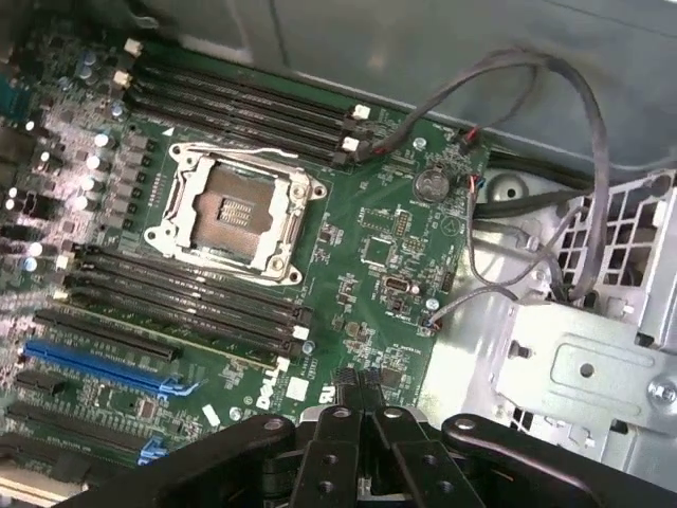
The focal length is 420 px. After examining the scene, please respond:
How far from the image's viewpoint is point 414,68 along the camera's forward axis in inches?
8.39

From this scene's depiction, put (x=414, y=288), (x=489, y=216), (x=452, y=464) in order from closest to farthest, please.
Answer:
(x=452, y=464) → (x=414, y=288) → (x=489, y=216)

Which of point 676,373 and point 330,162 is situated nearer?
point 676,373

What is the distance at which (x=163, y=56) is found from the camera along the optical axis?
263 mm

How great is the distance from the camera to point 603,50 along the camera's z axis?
0.161 meters

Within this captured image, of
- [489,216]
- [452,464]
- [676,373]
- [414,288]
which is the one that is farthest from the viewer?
[489,216]

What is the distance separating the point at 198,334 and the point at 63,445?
0.111m

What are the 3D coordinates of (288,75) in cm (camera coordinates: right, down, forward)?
(-3.1, -11.5, 26.1)

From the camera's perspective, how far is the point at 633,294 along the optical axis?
190 mm

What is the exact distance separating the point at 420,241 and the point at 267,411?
144 millimetres

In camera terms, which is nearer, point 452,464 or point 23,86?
point 452,464

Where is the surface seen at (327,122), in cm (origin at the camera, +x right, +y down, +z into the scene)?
(-0.6, -8.5, 25.8)

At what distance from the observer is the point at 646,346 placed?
0.610 feet

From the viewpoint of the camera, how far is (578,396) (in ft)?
0.592

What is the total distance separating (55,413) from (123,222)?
0.128 metres

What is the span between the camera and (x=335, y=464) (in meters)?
0.081

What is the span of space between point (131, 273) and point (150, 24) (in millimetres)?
150

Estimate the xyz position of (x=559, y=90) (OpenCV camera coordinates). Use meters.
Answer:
(0.105, -0.080, 0.195)

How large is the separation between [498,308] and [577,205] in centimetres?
8.2

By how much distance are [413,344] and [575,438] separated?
9.7cm

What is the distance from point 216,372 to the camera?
0.261 m

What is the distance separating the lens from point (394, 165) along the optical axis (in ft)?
0.863

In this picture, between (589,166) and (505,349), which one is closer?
(505,349)
